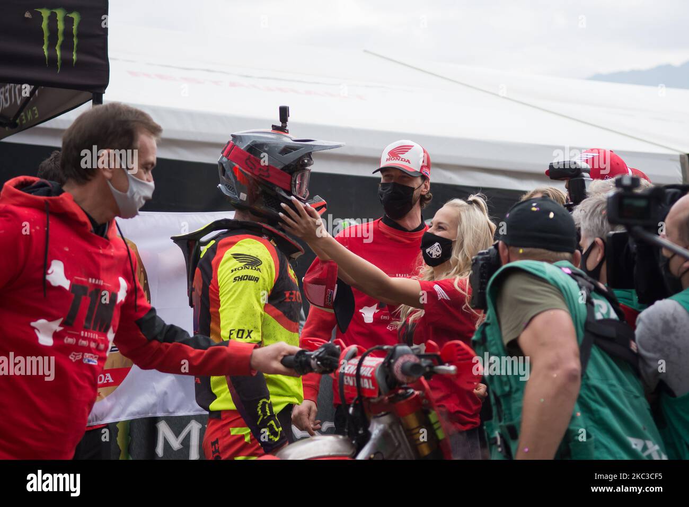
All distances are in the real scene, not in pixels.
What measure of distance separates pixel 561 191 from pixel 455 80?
18.3 feet

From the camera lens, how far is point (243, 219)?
133 inches

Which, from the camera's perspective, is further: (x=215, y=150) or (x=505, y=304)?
(x=215, y=150)

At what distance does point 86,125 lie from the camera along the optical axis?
2.29m

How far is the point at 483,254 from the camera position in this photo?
2416 millimetres

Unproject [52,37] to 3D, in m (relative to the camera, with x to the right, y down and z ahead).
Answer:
(-1.30, -0.96, 3.20)

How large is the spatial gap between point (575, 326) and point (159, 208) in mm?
3882

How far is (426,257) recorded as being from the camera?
11.3 ft

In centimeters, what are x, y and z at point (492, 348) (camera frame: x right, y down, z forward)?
(45, 29, 217)

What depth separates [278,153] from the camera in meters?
3.33

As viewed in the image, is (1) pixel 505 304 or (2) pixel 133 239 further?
(2) pixel 133 239

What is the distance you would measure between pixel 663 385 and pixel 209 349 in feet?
5.06

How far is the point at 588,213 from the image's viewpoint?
9.07ft

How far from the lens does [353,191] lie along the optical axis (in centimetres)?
580

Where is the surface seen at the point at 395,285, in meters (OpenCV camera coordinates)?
(0.22, 0.14, 3.08)

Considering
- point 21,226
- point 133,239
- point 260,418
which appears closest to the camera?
point 21,226

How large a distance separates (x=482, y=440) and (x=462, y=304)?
24.9 inches

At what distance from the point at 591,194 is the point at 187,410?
9.49 ft

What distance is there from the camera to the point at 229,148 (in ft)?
11.1

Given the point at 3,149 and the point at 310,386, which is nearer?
the point at 310,386

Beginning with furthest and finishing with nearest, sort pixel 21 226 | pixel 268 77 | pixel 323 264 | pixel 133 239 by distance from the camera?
1. pixel 268 77
2. pixel 133 239
3. pixel 323 264
4. pixel 21 226

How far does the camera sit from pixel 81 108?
5.32 meters
